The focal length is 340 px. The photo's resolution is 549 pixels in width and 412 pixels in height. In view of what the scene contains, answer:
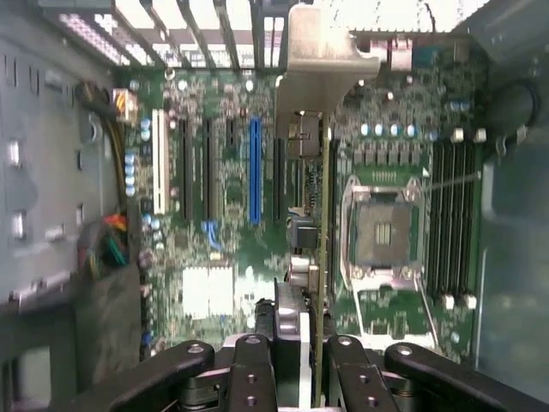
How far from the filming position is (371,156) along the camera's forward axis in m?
0.29

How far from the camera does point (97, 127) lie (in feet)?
0.82

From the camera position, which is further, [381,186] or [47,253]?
[381,186]

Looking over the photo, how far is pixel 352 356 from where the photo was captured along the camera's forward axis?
9.7 centimetres

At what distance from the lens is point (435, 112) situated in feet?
0.98

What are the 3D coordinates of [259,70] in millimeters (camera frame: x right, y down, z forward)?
(-12, -121, 293)

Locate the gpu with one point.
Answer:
[319, 171]

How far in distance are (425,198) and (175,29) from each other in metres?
0.24

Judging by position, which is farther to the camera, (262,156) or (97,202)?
(262,156)

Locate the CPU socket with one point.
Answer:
(381,231)

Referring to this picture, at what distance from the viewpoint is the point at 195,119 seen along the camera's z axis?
0.30 meters

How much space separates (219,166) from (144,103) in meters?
0.09

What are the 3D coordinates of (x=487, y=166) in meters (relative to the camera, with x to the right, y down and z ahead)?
(0.192, -0.039, 0.301)

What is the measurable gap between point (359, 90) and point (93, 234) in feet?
0.81

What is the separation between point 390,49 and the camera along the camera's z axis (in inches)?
10.52

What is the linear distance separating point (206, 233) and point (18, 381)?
16.3 cm

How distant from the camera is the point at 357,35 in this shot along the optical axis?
0.867 ft

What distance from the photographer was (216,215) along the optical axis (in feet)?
0.99

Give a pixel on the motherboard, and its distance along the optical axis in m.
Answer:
(224, 224), 0.303 m

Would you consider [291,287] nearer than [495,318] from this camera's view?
Yes
